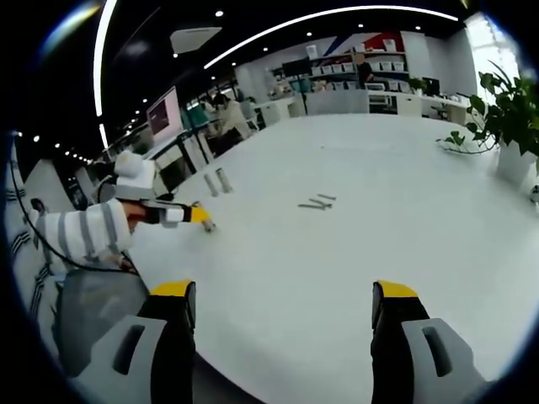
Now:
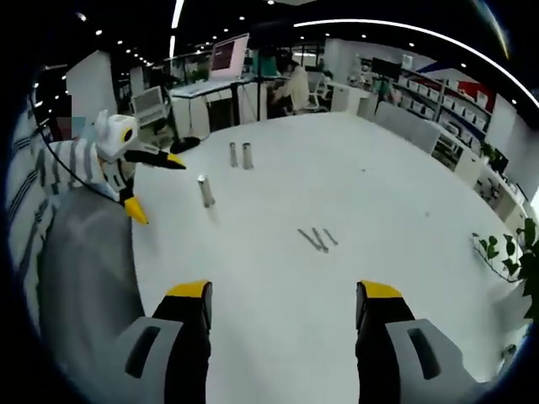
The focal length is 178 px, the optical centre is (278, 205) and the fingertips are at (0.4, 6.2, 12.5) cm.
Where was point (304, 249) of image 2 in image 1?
[311, 215]
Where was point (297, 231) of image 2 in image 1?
[299, 206]
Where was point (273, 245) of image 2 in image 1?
[285, 225]
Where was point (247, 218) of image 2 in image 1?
[250, 221]
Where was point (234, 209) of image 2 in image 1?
[235, 222]
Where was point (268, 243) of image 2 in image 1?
[280, 226]
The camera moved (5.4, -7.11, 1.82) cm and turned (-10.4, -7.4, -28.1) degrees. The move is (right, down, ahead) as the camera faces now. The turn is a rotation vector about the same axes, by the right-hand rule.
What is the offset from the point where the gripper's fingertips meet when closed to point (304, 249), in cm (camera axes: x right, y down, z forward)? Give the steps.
Same point in image 1: (311, 215)
Lens distortion: small
Without the rotation = (311, 215) rotated by (10.4, 7.4, 28.1) degrees = (333, 204)
Parallax in y = 204 - 249 = -45 px
Pixels from centre = 204 - 205 = -1 px
Depth = (focal length * move down - pixels from centre * move ahead) / parallax = (178 * (-7.11) - (-1) * 1.82) / (-45) = (-1265.58 - (-1.82)) / (-45) = -1263.76 / (-45) = 28.1 cm
Right of the camera: about 4.2 cm
Down from the camera: about 7.2 cm
Offset = (right, down, depth) - fingertips = (4.2, 7.2, 28.1) - (0.4, 6.2, 12.5) = (3.8, 1.0, 15.6) cm
If I closed now, would that point be between the fingertips? no
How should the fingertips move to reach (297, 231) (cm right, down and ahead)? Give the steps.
Same point in image 1: (299, 206)
Lens distortion: small
Without the rotation = (299, 206) rotated by (10.4, 7.4, 28.1) degrees = (327, 190)
Parallax in y = 190 - 231 = -41 px
Pixels from centre = 190 - 205 = -15 px
Depth = (focal length * move down - pixels from centre * move ahead) / parallax = (178 * (-7.11) - (-15) * 1.82) / (-41) = (-1265.58 - (-27.3)) / (-41) = -1238.28 / (-41) = 30.2 cm
Right of the camera: about 3.3 cm
Down from the camera: about 4.6 cm
Offset = (right, down, depth) - fingertips = (3.3, 4.6, 30.2) - (0.4, 6.2, 12.5) = (2.9, -1.6, 17.7) cm
If I closed now, would that point be between the fingertips? no
